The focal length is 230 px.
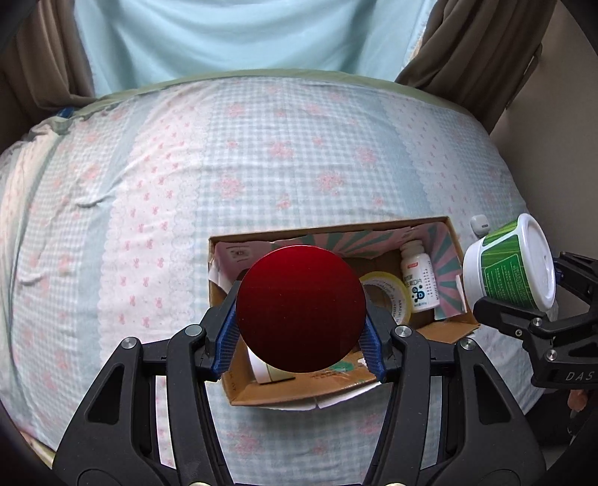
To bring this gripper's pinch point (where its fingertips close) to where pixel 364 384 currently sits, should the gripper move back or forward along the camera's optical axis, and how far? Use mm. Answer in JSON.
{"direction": "forward", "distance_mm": 54}

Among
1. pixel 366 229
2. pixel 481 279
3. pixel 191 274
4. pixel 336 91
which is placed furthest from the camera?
pixel 336 91

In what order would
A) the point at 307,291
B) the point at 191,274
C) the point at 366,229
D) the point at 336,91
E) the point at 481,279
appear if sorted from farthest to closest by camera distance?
the point at 336,91
the point at 191,274
the point at 366,229
the point at 481,279
the point at 307,291

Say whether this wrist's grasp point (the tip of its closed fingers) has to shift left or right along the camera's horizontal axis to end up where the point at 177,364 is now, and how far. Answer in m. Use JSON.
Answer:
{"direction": "left", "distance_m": 0.038}

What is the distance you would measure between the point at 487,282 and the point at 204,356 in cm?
15.7

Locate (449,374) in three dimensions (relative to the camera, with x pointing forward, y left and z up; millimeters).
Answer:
(58, -54, -53)

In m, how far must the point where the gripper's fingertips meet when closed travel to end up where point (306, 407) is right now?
0.141

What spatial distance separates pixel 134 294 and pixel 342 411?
343 millimetres

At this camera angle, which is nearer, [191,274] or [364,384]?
[364,384]

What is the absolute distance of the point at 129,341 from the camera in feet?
0.199

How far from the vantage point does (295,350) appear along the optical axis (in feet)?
0.265

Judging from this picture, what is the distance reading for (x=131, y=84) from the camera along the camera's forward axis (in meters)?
0.619

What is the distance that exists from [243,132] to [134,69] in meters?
0.714

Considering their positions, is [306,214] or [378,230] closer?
[378,230]

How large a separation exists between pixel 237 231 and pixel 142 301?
0.601 ft

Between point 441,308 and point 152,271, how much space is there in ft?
1.447

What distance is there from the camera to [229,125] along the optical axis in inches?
16.76

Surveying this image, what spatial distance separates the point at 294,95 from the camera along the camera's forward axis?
0.483m

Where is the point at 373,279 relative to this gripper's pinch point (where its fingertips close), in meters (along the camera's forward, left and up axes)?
(0.168, -0.100, -0.034)

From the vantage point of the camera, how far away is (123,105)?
1.417ft

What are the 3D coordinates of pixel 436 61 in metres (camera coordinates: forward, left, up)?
(0.520, -0.460, 0.566)

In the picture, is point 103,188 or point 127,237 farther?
point 103,188

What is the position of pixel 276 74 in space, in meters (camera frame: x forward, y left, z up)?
(0.520, 0.065, 0.418)

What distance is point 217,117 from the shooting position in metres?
0.433

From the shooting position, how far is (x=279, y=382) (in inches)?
8.49

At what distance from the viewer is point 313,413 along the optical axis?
236 millimetres

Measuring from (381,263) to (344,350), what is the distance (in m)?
0.278
